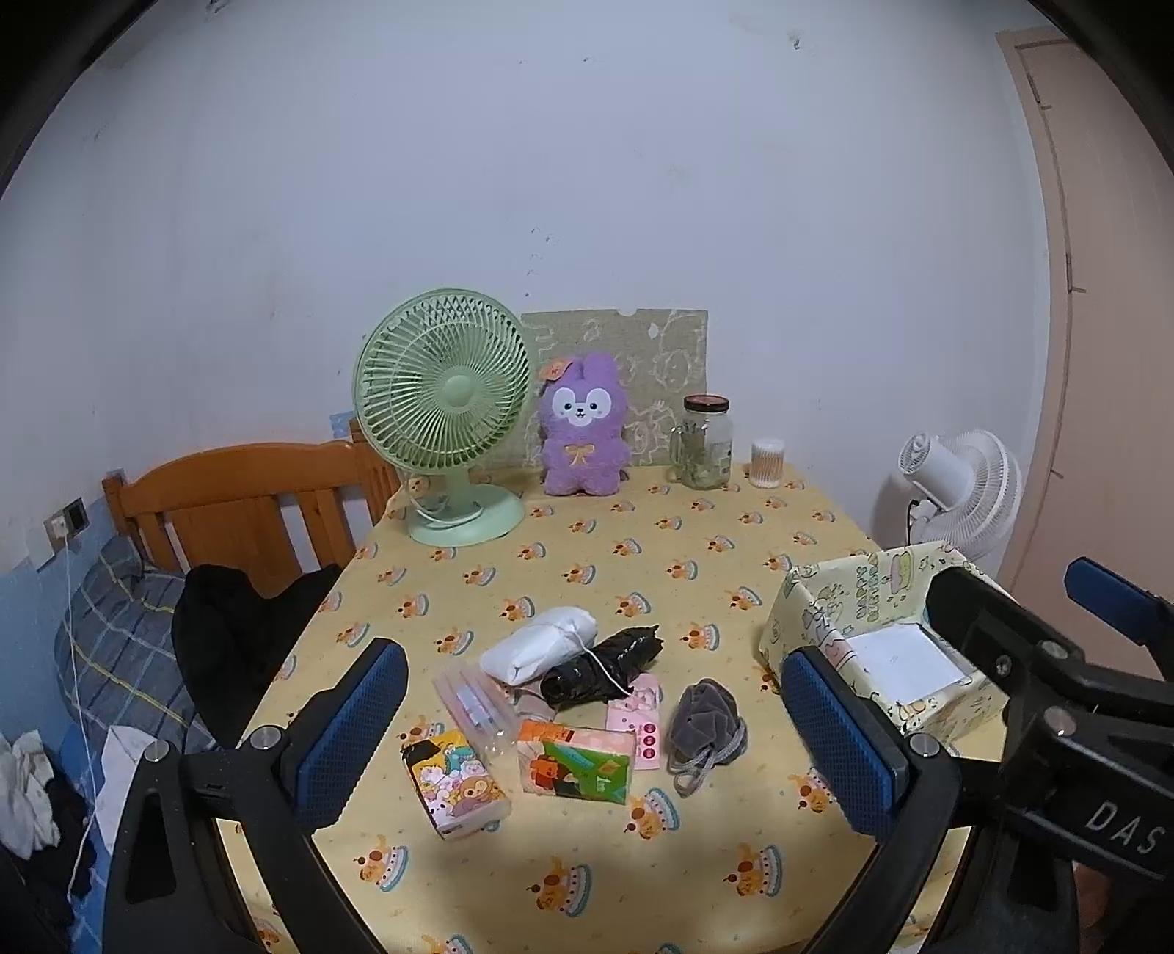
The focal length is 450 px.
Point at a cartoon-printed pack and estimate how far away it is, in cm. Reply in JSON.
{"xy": [462, 796], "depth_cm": 23.7}
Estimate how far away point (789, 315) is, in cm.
70.1
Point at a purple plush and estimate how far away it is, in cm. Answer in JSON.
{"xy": [585, 405], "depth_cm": 67.5}
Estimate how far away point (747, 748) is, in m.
0.286
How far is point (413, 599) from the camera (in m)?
0.471
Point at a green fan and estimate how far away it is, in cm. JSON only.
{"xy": [442, 372], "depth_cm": 44.8}
